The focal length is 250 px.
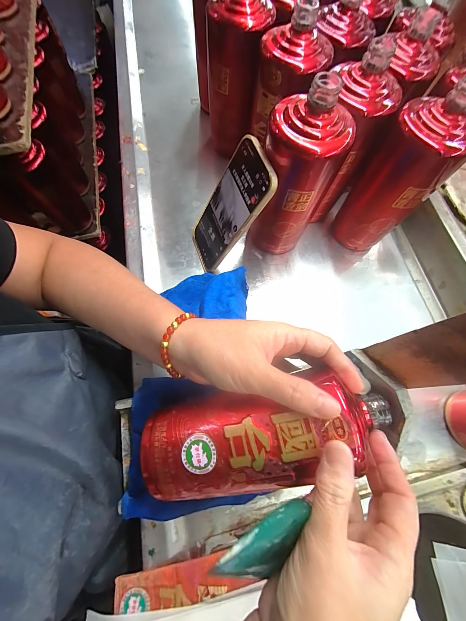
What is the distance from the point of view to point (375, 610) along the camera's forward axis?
0.12 m

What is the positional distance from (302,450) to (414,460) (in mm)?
219

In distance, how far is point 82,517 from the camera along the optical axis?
0.733ft

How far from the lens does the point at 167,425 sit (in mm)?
202

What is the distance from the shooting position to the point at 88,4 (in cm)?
82.5

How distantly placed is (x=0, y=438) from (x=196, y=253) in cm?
28.6

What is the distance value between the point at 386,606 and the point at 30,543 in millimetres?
223

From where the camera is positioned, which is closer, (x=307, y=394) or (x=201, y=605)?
(x=307, y=394)

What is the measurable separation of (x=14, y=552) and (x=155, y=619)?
154mm

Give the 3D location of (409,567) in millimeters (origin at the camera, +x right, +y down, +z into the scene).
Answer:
(100, 146, 139)

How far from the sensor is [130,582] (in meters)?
0.23

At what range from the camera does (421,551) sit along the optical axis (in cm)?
28.8

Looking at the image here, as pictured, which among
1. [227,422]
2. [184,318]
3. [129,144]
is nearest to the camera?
[227,422]

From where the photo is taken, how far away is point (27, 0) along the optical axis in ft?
1.50

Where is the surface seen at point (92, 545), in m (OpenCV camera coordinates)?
(-0.130, 0.217, 0.227)

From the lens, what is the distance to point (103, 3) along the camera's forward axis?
0.90 meters

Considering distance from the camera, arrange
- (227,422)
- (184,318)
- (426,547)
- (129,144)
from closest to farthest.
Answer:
(227,422), (184,318), (426,547), (129,144)

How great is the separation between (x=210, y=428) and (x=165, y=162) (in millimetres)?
428

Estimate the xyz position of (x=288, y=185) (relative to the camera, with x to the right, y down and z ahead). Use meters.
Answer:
(0.059, -0.133, 0.261)

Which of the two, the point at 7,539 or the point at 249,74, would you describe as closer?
the point at 7,539

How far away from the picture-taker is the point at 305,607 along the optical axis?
0.12 m

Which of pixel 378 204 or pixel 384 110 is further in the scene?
pixel 378 204

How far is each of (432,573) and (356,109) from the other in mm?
510
